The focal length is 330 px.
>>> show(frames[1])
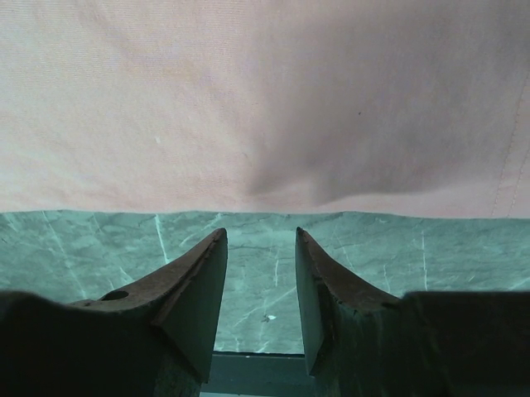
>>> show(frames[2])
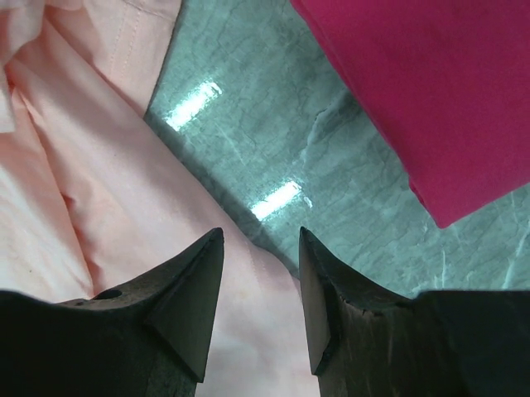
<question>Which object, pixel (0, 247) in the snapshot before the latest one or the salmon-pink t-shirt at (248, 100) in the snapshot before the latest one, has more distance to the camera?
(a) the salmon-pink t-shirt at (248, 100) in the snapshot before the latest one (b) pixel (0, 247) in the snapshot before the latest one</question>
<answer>b</answer>
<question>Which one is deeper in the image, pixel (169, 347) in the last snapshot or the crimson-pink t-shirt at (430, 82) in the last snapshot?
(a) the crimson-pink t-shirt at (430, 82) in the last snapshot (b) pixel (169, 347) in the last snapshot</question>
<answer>a</answer>
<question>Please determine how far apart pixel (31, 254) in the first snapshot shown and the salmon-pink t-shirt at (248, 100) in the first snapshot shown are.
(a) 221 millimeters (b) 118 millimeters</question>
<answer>a</answer>
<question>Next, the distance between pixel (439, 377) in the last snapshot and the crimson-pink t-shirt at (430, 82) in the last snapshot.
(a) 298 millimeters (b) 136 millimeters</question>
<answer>b</answer>
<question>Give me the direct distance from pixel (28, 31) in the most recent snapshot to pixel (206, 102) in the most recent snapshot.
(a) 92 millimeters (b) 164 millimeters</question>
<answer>a</answer>
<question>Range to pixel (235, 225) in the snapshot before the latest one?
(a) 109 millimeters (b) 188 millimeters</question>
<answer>b</answer>
